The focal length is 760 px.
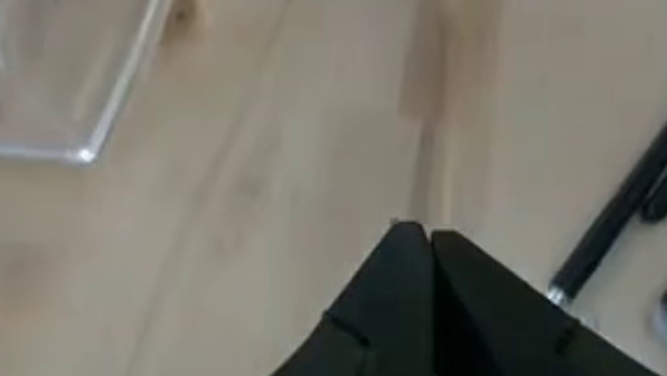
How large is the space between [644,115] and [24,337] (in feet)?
0.502

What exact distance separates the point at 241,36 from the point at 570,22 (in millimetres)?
86

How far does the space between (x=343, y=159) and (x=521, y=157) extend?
0.042 m

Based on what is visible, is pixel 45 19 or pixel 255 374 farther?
pixel 45 19

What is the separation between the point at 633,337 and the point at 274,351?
0.078 metres

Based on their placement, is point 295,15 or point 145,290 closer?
point 145,290

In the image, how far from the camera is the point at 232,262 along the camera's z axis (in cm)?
17.5

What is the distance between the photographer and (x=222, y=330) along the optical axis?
0.170 m

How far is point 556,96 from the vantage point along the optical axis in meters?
0.184

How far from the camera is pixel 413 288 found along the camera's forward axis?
0.279 ft

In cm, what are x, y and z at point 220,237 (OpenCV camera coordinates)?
(-2.6, 1.1, 17.7)

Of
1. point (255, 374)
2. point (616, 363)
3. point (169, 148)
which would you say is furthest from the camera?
point (169, 148)

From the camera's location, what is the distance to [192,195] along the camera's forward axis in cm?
18.1

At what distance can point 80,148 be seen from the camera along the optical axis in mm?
188

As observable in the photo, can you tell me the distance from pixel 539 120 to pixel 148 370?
0.351 feet

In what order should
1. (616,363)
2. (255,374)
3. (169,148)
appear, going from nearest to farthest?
1. (616,363)
2. (255,374)
3. (169,148)

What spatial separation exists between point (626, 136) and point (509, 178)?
3.1 cm

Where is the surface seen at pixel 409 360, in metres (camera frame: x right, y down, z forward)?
(0.007, 0.015, 0.069)

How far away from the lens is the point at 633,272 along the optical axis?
0.168m

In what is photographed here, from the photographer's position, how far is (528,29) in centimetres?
19.2

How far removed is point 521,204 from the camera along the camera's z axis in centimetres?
17.5

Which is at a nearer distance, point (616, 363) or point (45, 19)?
point (616, 363)

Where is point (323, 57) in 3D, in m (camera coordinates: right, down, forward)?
(-0.003, -0.034, 0.193)
